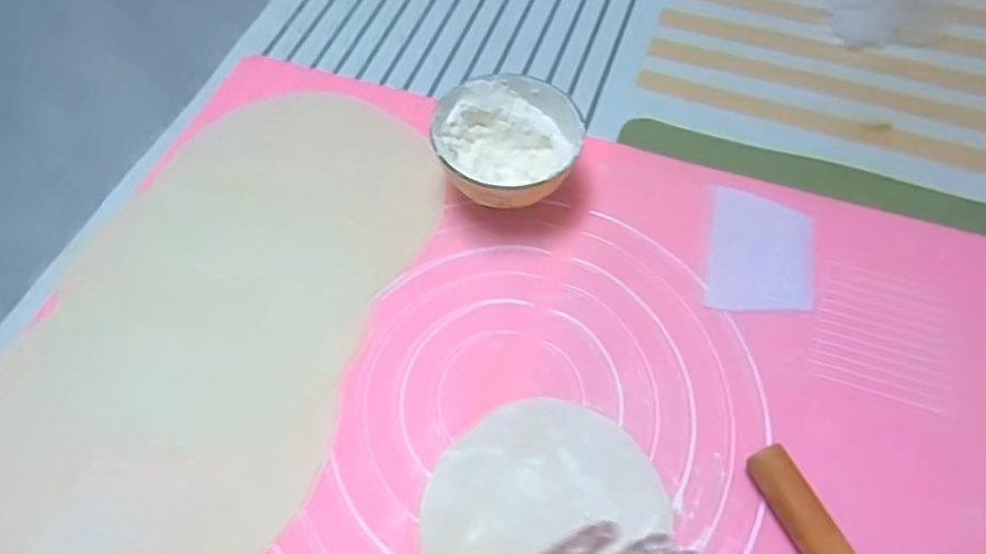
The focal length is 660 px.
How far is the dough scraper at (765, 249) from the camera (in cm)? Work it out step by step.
Edges: (738, 190), (738, 312)
True size ≈ 9.5 cm
Size in the image = 312 − 190 = 122 px
Depth = focal length × true size / size in the image = 660 × 9.5 / 122 = 51.4 cm
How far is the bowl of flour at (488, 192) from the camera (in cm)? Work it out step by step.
Edges: (430, 137), (585, 137)
True size ≈ 12.6 cm
Size in the image = 585 − 430 = 155 px
Depth = focal length × true size / size in the image = 660 × 12.6 / 155 = 53.7 cm
